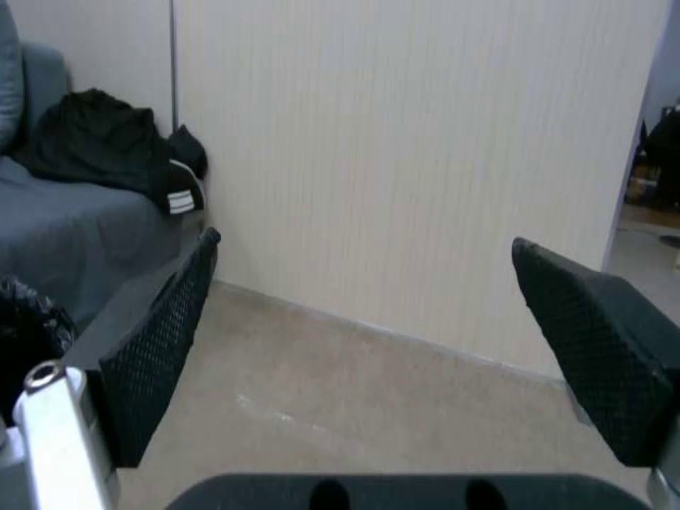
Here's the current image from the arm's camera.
**Question:** How far is pixel (117, 170) from me, looking through this camera?
**Answer:** approximately 93.7 centimetres

**Question:** Find out if pixel (312, 300) is farther than 68 centimetres from the camera
Reply YES or NO.
**Answer:** YES

**Question:** State how much farther from the camera pixel (348, 218) is than pixel (559, 150).
**Answer:** approximately 18.0 centimetres

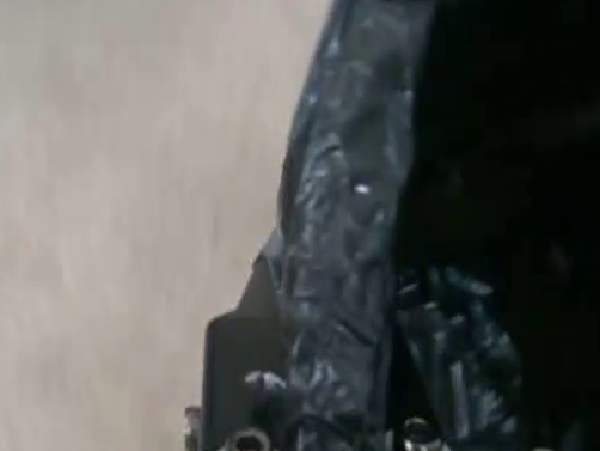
**Question:** How far is pixel (270, 18) from me, looking through this camera?
**Answer:** approximately 53.3 centimetres

**Question:** Find out if pixel (248, 141) is farther than 100 centimetres from the camera
Reply YES or NO.
**Answer:** NO

**Question:** State how much farther from the camera pixel (129, 17) is than pixel (38, 160).
**Answer:** approximately 7.9 centimetres

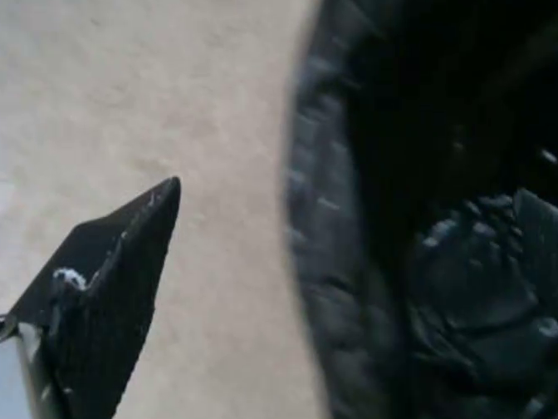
**Question:** How far is pixel (246, 10) from me, looking through this camera?
**Answer:** approximately 40.9 centimetres

**Question:** Find out if pixel (269, 233) is farther than 16 centimetres from the camera
Reply YES or NO.
**Answer:** YES

**Question:** State how much farther from the camera pixel (91, 179) is than pixel (248, 411).
**Answer:** approximately 7.1 centimetres

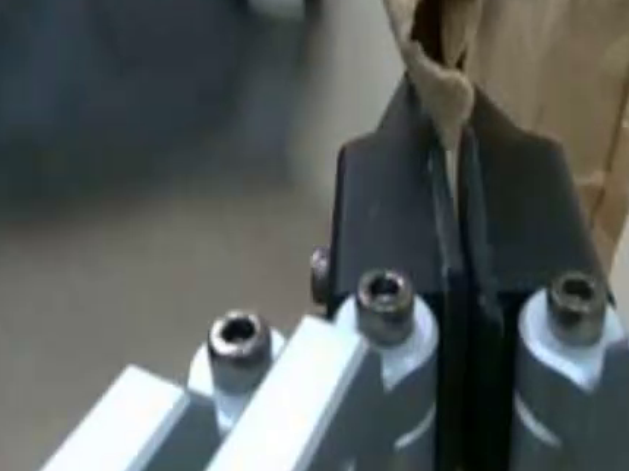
**Question:** How far is pixel (193, 325) from me, looking through this camera?
**Answer:** approximately 75.1 centimetres

**Question:** Find out if pixel (103, 363) is farther than 100 centimetres from the camera
Reply YES or NO.
**Answer:** NO

**Question:** State how much farther from the camera pixel (299, 199) is than pixel (22, 157).
**Answer:** approximately 23.1 centimetres

